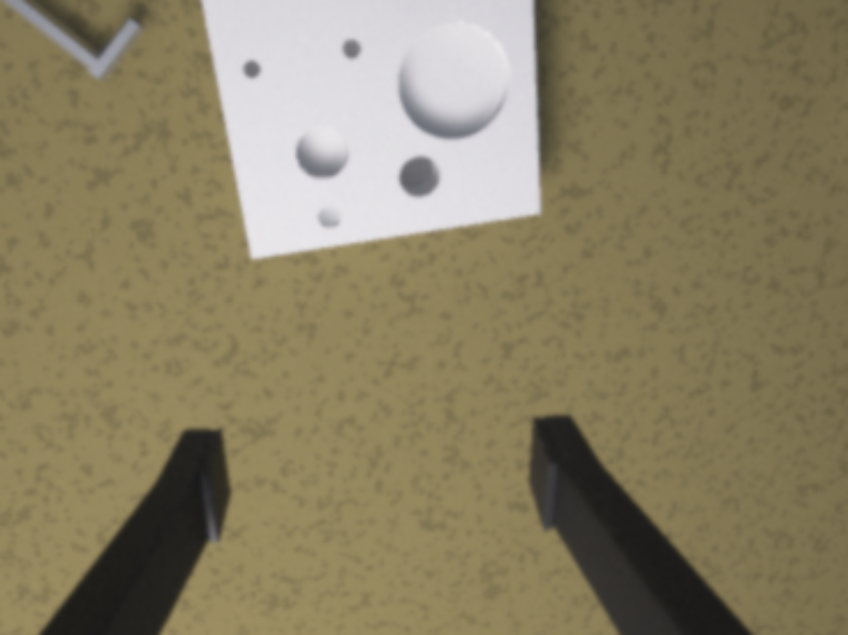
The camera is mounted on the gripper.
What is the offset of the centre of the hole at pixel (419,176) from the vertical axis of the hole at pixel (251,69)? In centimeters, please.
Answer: 8.3 cm
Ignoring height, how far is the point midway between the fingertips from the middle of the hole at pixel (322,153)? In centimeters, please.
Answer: 4.6 cm
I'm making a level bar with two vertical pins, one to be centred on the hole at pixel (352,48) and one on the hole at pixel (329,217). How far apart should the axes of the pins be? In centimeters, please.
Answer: 7.1 cm
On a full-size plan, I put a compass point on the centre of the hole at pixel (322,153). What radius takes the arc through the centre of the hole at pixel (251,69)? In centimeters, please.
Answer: 4.4 cm
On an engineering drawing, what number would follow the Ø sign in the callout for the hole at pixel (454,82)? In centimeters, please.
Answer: 4.8 cm
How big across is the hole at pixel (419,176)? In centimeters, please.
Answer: 1.8 cm
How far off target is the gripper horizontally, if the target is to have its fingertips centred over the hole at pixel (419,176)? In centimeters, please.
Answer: 5.2 cm
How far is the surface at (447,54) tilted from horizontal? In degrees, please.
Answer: 0°
